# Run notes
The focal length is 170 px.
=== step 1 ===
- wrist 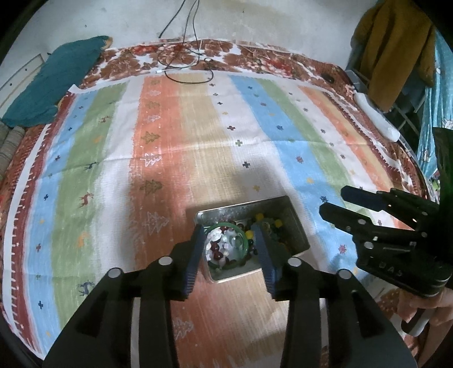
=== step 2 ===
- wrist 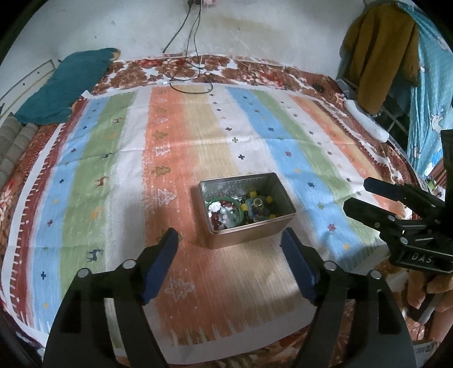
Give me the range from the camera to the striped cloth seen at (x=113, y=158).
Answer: Approx. 13.2 in.
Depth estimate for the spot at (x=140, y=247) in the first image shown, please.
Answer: Approx. 8.7 in.
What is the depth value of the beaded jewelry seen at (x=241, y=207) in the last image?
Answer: Approx. 12.0 in.
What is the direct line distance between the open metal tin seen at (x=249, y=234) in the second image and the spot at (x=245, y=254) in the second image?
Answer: Approx. 1.4 in.
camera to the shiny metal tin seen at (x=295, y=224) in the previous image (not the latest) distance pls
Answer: Approx. 9.4 in.
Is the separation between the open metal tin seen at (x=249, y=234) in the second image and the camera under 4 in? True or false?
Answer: False.
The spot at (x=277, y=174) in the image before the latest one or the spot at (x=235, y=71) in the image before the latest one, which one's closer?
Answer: The spot at (x=277, y=174) in the image before the latest one.
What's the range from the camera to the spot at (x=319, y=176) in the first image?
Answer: Approx. 14.9 in.
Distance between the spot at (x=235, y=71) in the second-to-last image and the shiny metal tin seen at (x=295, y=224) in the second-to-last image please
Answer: Approx. 26.1 in.
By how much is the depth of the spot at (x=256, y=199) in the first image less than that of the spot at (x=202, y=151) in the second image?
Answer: 3.4 in.
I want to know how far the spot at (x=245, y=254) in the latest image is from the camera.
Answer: Approx. 10.6 in.
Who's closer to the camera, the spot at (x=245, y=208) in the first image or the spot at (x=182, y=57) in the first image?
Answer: The spot at (x=245, y=208) in the first image.
